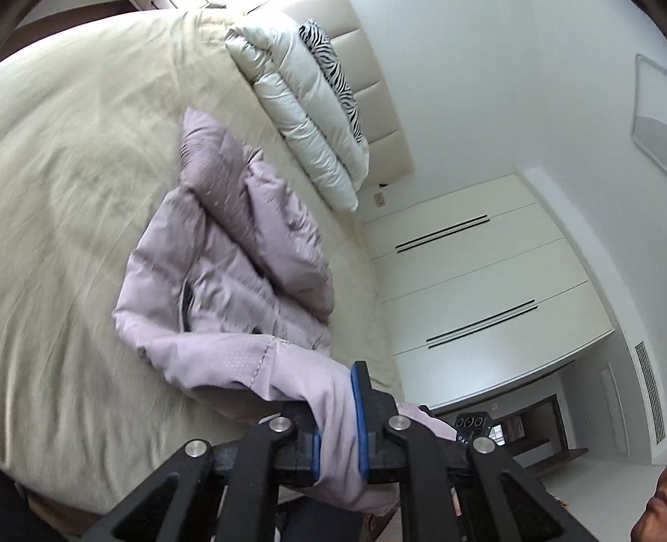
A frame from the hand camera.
Input: The spot at [229, 199] or the spot at [428, 183]: which one is farther away from the camera?
A. the spot at [229, 199]
B. the spot at [428, 183]
Output: B. the spot at [428, 183]
Input: The spot at [121, 302] or the spot at [317, 283]: which one is farther away from the camera?
A. the spot at [317, 283]
B. the spot at [121, 302]
Output: A. the spot at [317, 283]
Input: The spot at [360, 164] or the spot at [258, 274]: which one is farther away from the camera?
A. the spot at [258, 274]
B. the spot at [360, 164]
Output: B. the spot at [360, 164]
Input: Checking: how far is the spot at [281, 104] from my camera right now?
A. 3 in
B. 15 in
C. 7 in
D. 33 in
Output: D. 33 in
Input: Taking depth into account, what's the distance between the spot at [281, 104] and the spot at [317, 283]?
A. 45 in
B. 29 in
Output: B. 29 in
Input: I need the actual distance from the spot at [360, 164] to the spot at [229, 199], not the on-screen one.
A. 76 in
B. 37 in
C. 53 in
Output: B. 37 in
Input: Between the spot at [121, 302] and the spot at [258, 274], what's the distance?
A. 14 in
B. 9 in
Output: B. 9 in
